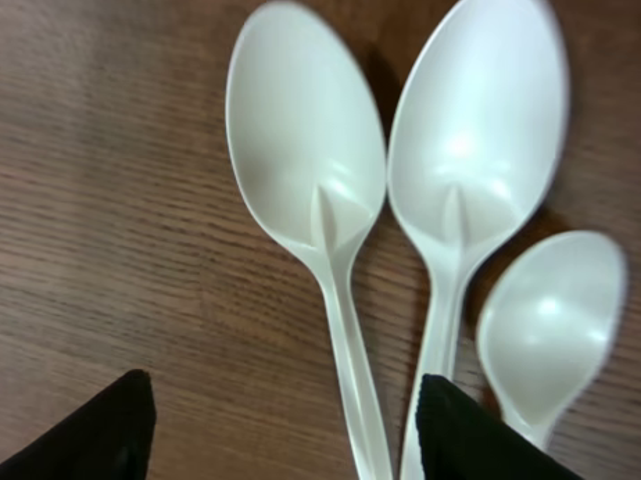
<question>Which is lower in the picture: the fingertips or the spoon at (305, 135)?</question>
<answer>the fingertips</answer>
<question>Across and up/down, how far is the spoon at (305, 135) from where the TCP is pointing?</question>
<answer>right by 5 mm, up by 45 mm</answer>
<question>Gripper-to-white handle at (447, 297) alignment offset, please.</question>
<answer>right by 45 mm, up by 2 mm</answer>
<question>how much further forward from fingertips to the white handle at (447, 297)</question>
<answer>34 mm</answer>
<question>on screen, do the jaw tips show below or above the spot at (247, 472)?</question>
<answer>above</answer>
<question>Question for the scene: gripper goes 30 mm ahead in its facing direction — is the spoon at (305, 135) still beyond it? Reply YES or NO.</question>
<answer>YES</answer>
